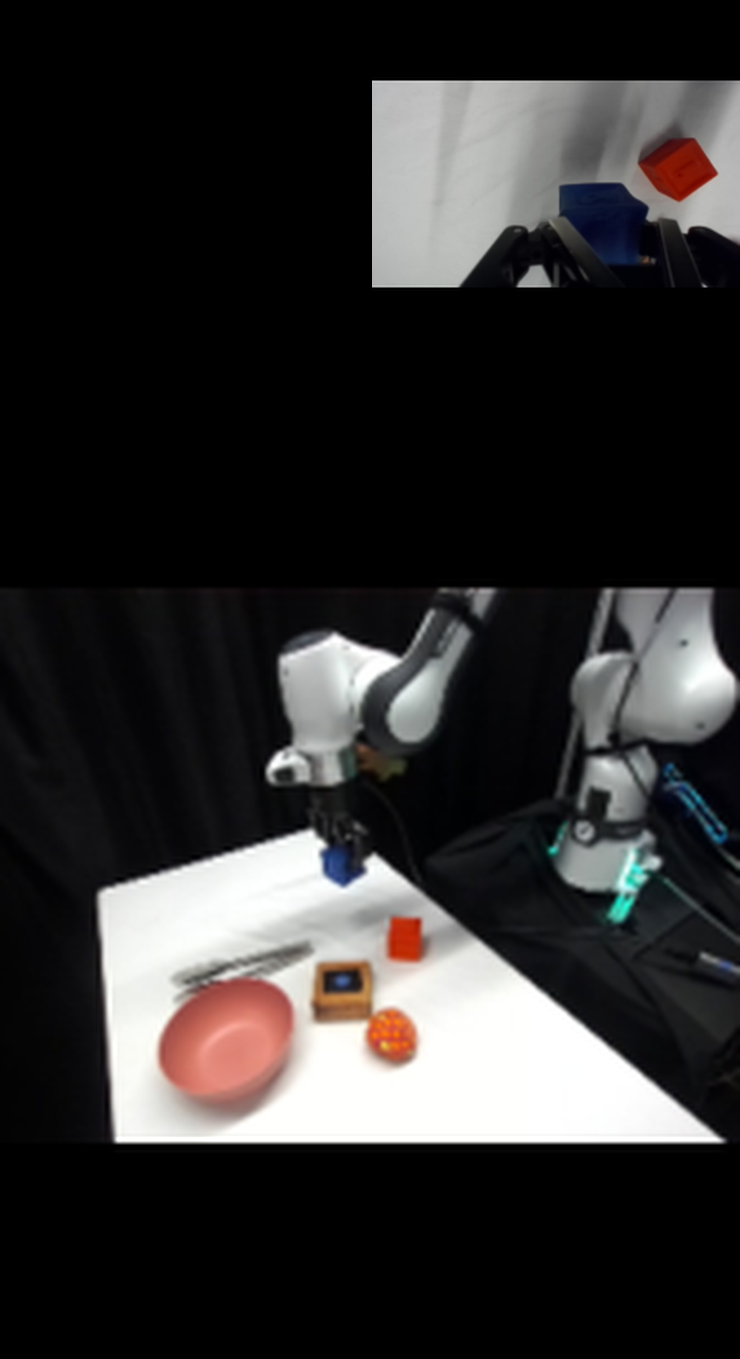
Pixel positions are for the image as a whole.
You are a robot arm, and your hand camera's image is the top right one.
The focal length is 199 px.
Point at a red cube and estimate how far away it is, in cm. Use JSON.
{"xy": [678, 168], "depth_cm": 23.5}
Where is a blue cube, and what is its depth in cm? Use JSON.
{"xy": [601, 222], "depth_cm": 12.7}
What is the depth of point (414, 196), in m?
0.298
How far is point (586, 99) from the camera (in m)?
0.267
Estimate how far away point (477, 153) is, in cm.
28.3
